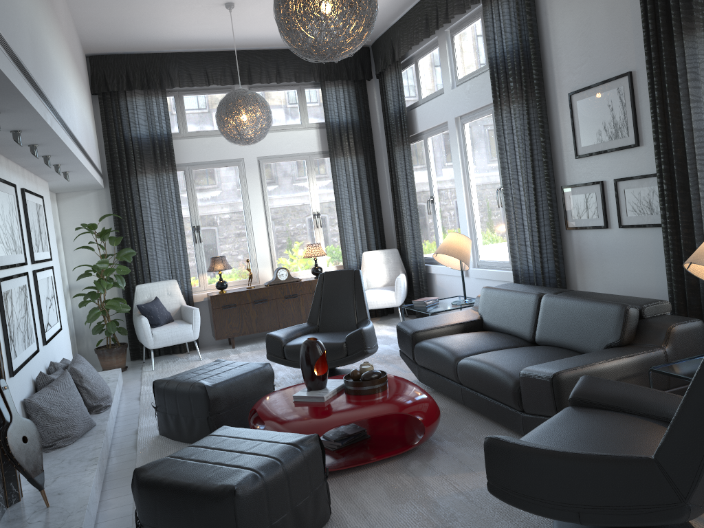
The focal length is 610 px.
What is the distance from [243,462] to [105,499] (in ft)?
3.93

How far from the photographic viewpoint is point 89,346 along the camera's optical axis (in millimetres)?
6543

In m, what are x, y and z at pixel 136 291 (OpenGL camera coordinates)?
(-2.26, -0.54, -6.39)

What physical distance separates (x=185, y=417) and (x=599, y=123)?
326 centimetres

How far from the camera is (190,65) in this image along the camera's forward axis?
6722 mm

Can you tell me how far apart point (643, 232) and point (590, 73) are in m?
1.13

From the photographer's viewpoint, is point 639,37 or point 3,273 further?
point 639,37

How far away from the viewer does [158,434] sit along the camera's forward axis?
12.9ft

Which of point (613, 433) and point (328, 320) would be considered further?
point (328, 320)

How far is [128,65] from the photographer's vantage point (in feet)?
21.4

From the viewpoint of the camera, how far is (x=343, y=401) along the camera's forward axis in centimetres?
317

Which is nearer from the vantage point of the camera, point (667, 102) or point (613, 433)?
point (613, 433)

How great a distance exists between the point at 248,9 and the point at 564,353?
13.9ft

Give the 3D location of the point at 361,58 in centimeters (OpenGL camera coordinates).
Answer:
(12, 219, -736)

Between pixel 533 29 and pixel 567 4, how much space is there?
33 centimetres

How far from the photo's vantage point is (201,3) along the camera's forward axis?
5.42 metres

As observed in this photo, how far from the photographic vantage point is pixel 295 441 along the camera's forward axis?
2.46 metres

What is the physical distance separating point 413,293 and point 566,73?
11.5ft

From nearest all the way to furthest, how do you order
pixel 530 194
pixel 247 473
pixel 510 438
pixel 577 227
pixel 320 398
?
1. pixel 510 438
2. pixel 247 473
3. pixel 320 398
4. pixel 577 227
5. pixel 530 194

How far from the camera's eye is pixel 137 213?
6.58 m

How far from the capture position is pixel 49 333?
4362mm

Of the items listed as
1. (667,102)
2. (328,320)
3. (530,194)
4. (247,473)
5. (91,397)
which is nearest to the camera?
(247,473)

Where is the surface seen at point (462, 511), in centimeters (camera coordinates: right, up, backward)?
(45, -110, -247)
